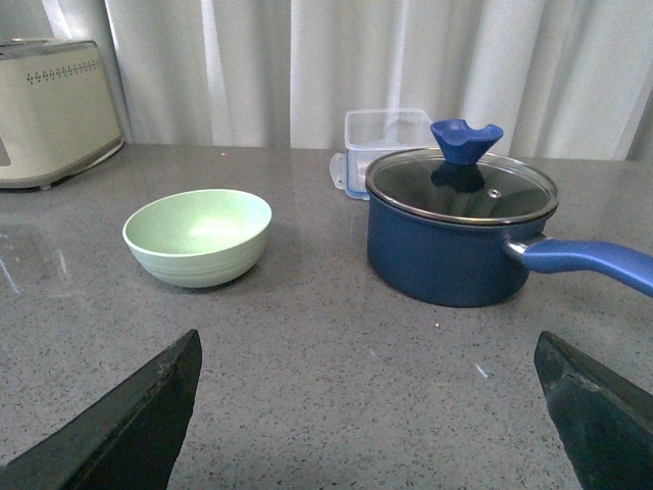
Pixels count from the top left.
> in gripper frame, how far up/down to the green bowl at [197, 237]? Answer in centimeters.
It's 13.4 centimeters down.
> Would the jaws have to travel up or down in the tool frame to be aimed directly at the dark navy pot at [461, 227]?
Move the gripper down.
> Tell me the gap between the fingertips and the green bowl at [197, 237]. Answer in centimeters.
About 36.2 centimeters from the green bowl at [197, 237].
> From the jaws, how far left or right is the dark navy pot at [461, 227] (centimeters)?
It's 9.3 centimeters right.
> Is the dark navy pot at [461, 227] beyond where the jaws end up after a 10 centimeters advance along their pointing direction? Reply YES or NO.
YES
